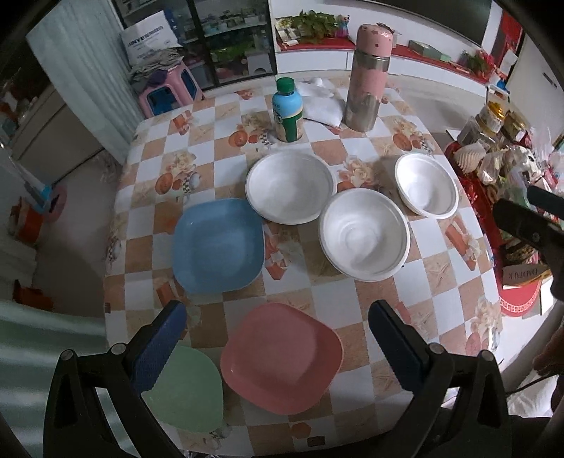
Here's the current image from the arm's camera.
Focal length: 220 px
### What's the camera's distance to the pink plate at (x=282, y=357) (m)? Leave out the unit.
0.259

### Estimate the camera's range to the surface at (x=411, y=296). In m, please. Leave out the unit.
0.269

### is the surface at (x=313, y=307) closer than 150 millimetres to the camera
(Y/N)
N

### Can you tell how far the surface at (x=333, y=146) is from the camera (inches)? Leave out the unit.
14.6

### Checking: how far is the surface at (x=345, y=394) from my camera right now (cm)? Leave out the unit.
23.1

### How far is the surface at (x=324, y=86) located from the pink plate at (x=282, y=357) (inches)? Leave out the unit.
23.5

